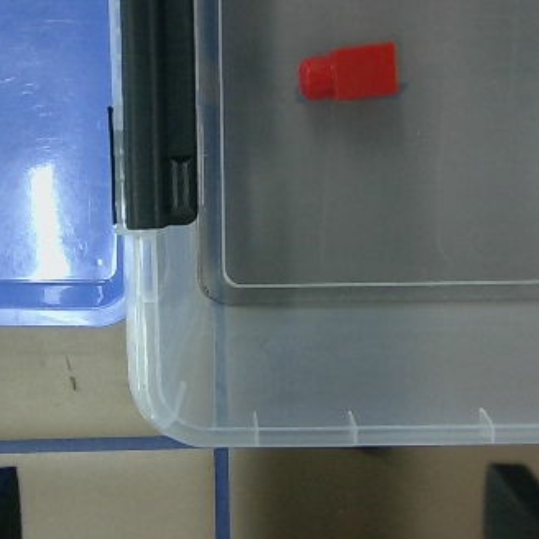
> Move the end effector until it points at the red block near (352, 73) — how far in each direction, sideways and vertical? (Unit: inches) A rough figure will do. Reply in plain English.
In the wrist camera view, aligning the jaws with the red block near (352, 73) takes a move of 3 in right and 4 in up.
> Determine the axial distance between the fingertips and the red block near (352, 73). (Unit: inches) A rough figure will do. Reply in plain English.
The forward distance from the fingertips along the tool axis to the red block near (352, 73) is 12 in.
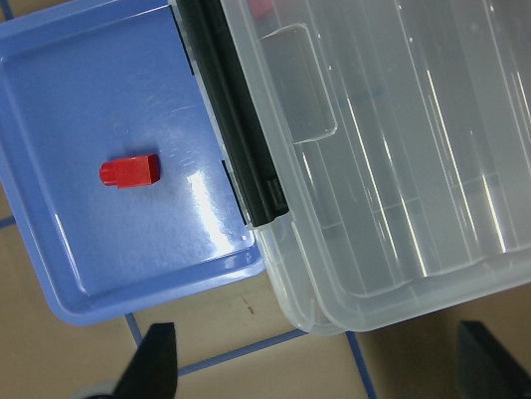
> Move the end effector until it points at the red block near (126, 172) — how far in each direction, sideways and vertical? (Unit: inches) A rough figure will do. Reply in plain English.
In the wrist camera view, aligning the jaws with the red block near (126, 172) takes a move of 7 in left and 0 in up.
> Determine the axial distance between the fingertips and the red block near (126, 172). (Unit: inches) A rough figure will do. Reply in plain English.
The forward distance from the fingertips along the tool axis to the red block near (126, 172) is 13 in.
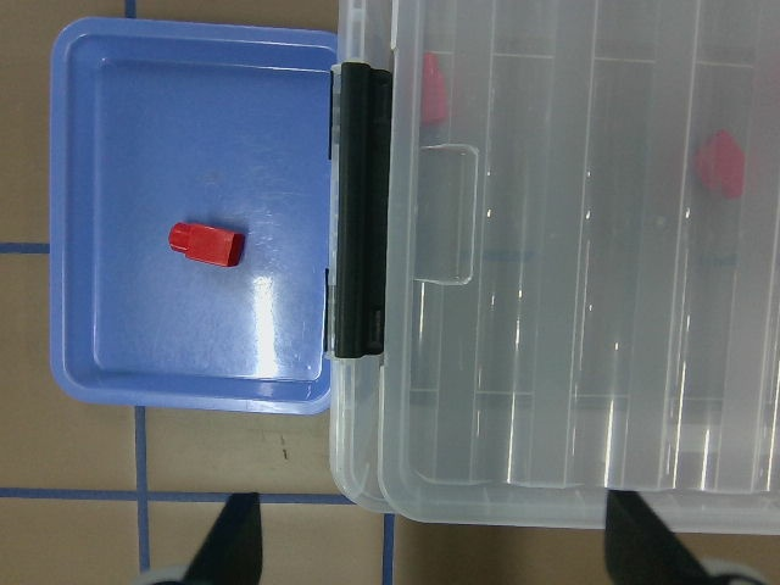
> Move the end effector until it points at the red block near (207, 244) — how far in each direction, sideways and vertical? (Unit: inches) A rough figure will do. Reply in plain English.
In the wrist camera view, aligning the jaws with the red block near (207, 244) takes a move of 7 in left and 3 in up.
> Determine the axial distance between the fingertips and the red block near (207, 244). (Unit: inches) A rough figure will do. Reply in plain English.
The forward distance from the fingertips along the tool axis to the red block near (207, 244) is 13 in.
